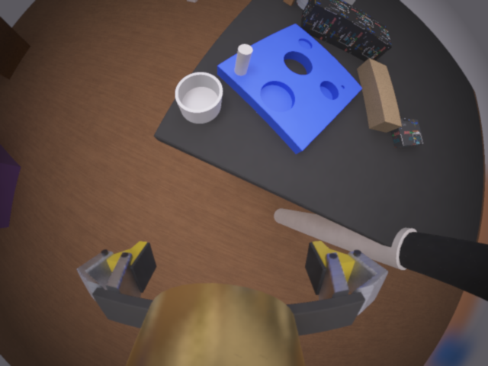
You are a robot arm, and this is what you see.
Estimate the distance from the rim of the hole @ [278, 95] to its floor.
~0.5 in
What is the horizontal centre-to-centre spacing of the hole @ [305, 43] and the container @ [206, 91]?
~8.7 in
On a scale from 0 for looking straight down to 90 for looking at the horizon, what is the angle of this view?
~9 deg
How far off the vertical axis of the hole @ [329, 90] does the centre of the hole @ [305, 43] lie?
~4.0 in
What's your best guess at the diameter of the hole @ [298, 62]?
~2.1 in
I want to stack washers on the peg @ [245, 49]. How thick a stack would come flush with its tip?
~2.0 in
